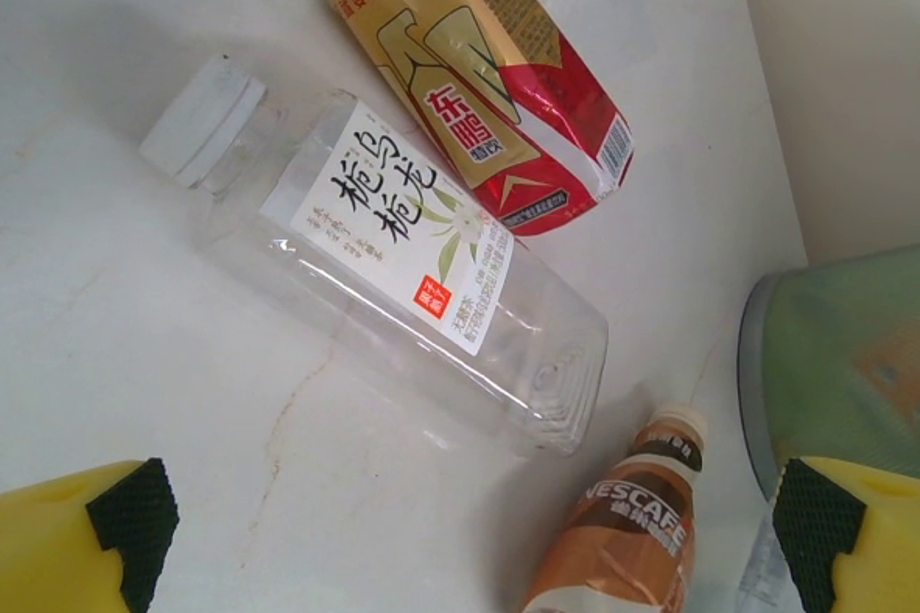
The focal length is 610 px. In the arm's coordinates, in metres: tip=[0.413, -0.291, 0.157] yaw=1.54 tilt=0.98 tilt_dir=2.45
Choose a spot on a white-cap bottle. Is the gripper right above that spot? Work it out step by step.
White-cap bottle: at (340, 217)
Where the gripper would land: (177, 461)
Offset right in the image ≈ 0.024 m
Offset up in the image ≈ 0.072 m
Image right, in the arm's axes = (cos(yaw), sin(yaw)) = (cos(1.54), sin(1.54)) = (0.031, 1.000)
Image up, in the arm's axes = (-sin(yaw), cos(yaw)) = (-1.000, 0.031)
Move = offset right × image right + offset up × image up = 0.024 × (0.031, 1.000) + 0.072 × (-1.000, 0.031) = (-0.071, 0.026) m
Target = tip + move = (0.413, -0.291) + (-0.071, 0.026) = (0.342, -0.265) m
Distance to move = √((-0.071)² + 0.026²) = 0.076 m
Lined up (within 0.02 m)? 0.076 ≥ 0.02, so no
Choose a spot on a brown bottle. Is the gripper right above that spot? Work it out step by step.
Brown bottle: at (612, 577)
Where the gripper would land: (177, 461)
Offset right in the image ≈ 0.156 m
Offset up in the image ≈ -0.048 m
Image right, in the arm's axes = (cos(yaw), sin(yaw)) = (cos(1.54), sin(1.54)) = (0.031, 1.000)
Image up, in the arm's axes = (-sin(yaw), cos(yaw)) = (-1.000, 0.031)
Move = offset right × image right + offset up × image up = 0.156 × (0.031, 1.000) + (-0.048) × (-1.000, 0.031) = (0.053, 0.155) m
Target = tip + move = (0.413, -0.291) + (0.053, 0.155) = (0.466, -0.136) m
Distance to move = √(0.053² + 0.155²) = 0.164 m
Lined up (within 0.02 m)? 0.164 ≥ 0.02, so no
